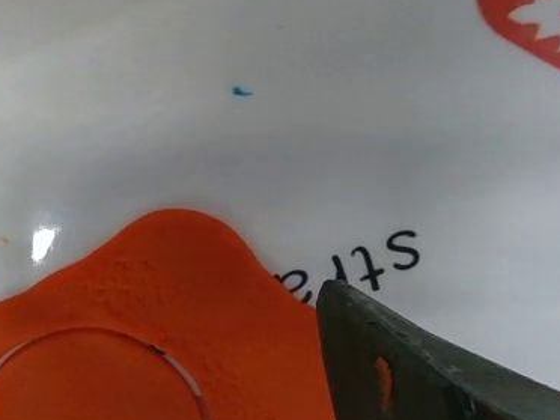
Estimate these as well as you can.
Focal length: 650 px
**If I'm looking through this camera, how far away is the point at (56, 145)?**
Around 0.153 m.

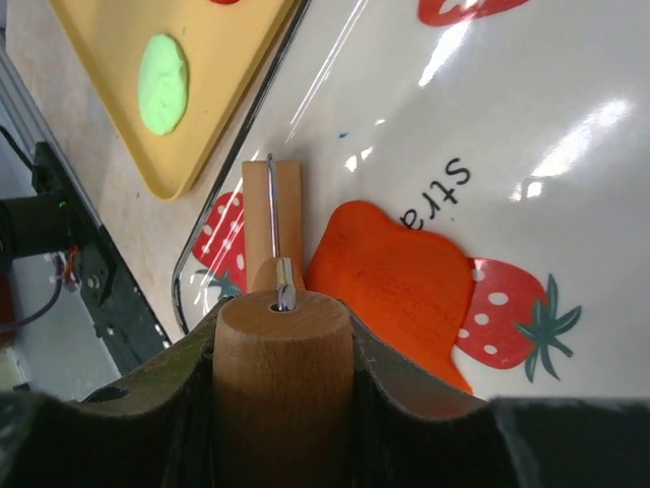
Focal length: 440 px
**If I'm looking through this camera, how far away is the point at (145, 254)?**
Around 0.380 m.

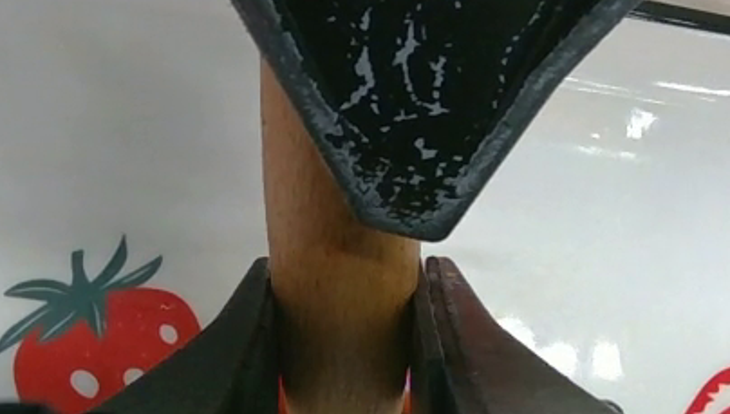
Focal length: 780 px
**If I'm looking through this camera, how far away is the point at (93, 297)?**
Around 0.193 m.

